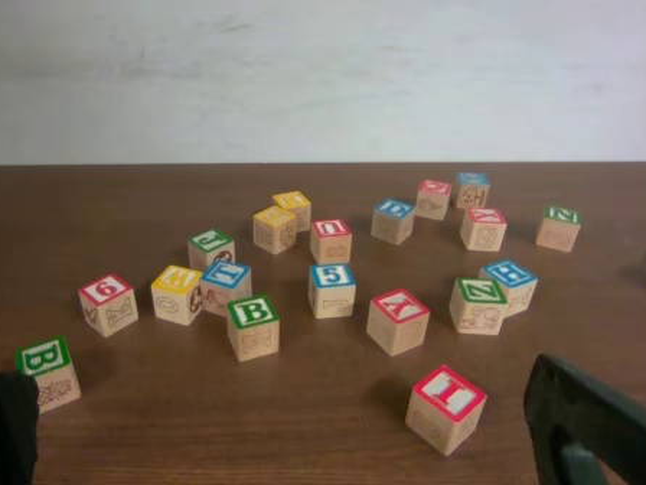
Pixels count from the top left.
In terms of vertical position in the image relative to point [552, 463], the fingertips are further up.
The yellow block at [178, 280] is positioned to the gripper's left.
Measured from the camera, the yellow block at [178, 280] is 35.7 cm away.
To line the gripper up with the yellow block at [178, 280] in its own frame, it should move 6.7 cm to the left and 12.2 cm down.
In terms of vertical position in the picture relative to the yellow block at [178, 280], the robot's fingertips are further down.
